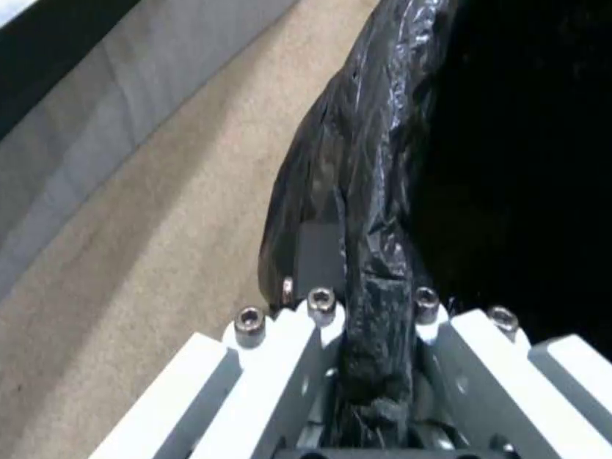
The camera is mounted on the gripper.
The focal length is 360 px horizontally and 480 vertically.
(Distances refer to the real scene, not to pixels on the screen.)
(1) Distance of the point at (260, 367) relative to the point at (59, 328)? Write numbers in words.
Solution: Forty-nine centimetres
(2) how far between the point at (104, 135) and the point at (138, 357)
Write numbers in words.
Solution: Twenty-four centimetres
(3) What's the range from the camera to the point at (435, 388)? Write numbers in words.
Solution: Nine centimetres
